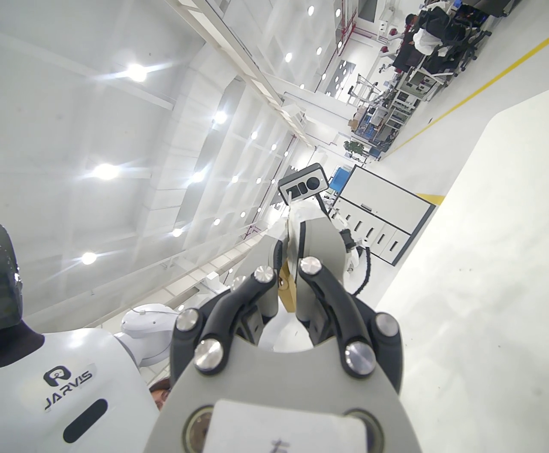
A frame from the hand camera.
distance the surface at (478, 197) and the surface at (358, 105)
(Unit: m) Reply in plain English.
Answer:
Straight line: 6.62 m.
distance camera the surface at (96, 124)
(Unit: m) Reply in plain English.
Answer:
2.23 m.
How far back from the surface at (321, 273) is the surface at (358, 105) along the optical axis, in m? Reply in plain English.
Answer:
Around 5.82 m deeper.
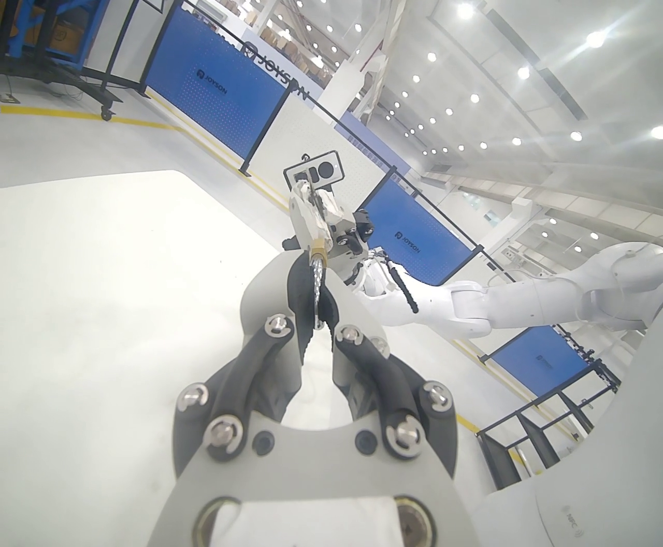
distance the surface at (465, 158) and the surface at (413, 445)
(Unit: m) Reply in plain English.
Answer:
Straight line: 7.76 m.
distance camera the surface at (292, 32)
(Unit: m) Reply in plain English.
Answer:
5.48 m.
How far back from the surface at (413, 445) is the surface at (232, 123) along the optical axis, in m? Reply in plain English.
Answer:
Around 2.78 m deeper.
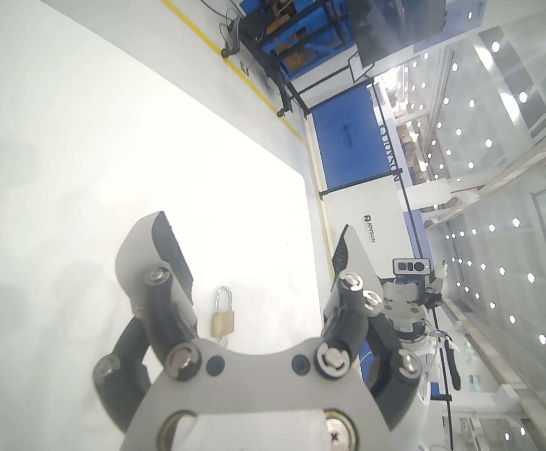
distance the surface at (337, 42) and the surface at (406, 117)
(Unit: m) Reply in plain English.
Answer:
Straight line: 3.55 m.
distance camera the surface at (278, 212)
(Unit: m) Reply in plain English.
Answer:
0.58 m.
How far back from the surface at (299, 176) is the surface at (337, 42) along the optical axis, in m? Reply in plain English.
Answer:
Around 1.43 m deeper.
